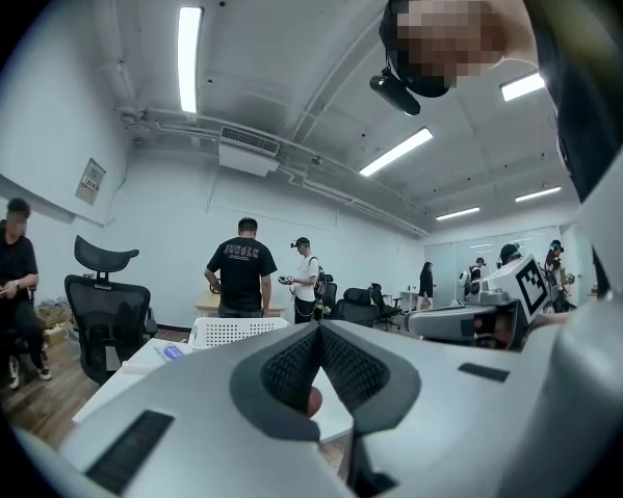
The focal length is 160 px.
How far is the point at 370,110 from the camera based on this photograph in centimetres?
195.7

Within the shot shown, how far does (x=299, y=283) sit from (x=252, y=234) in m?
1.02

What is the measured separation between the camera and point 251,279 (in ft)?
4.21

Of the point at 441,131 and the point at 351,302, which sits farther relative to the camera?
the point at 441,131

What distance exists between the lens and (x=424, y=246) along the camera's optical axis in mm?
5151

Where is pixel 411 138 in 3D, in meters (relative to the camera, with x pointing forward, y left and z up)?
(1.509, -1.251, 1.393)

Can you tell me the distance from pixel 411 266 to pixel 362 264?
266.3 centimetres

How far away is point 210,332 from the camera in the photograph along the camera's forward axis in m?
0.54

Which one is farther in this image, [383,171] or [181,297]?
[383,171]

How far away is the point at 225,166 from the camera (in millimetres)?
2643

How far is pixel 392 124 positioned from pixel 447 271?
4821 millimetres

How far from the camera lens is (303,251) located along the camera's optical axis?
2.28 meters

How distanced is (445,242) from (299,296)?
5457mm

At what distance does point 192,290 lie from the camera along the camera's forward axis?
224.9cm

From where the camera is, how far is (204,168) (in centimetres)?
244.6

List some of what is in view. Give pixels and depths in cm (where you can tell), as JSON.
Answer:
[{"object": "white perforated basket", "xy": [234, 331], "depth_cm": 59.1}, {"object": "white table", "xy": [141, 367]}]

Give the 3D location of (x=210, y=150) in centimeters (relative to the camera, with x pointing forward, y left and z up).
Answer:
(240.3, 193.9, 185.7)

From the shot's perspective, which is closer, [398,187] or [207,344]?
[207,344]
